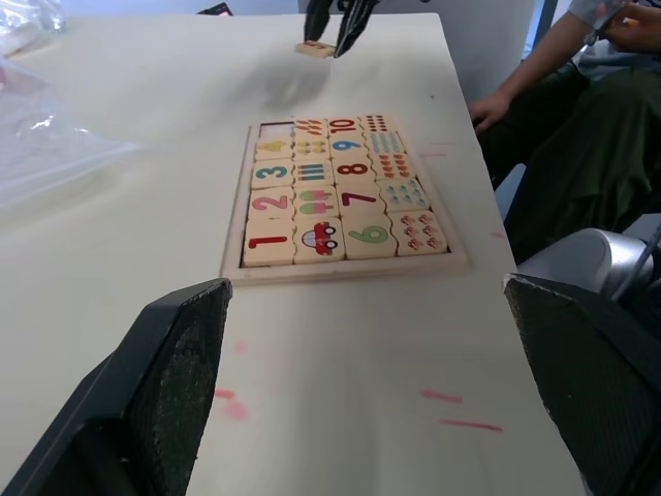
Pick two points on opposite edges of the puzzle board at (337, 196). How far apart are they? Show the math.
Real size ≈ 13.1 cm
Edge pixels: (235, 203), (435, 190)
Size in pixels = sqrt((435 - 235)^2 + (203 - 190)^2) = 200 px
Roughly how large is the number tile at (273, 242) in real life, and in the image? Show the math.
Real size ≈ 2.8 cm
Edge pixels: (244, 242), (293, 242)
Size in pixels = 293 - 244 = 49 px
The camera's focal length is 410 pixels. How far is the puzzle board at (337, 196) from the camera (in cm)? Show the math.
Depth = focal length * real size / size in pixels = 410 * 13.1 / 200 = 26.9 cm
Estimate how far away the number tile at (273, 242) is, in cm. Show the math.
Depth = focal length * real size / size in pixels = 410 * 2.8 / 49 = 23.4 cm
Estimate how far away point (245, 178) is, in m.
0.285
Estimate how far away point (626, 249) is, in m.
0.363
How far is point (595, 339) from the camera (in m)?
0.069
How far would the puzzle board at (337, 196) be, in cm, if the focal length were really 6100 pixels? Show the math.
Depth = focal length * real size / size in pixels = 6100 * 13.1 / 200 = 399.6 cm
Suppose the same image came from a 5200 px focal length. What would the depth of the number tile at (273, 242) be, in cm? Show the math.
Depth = focal length * real size / size in pixels = 5200 * 2.8 / 49 = 297.1 cm
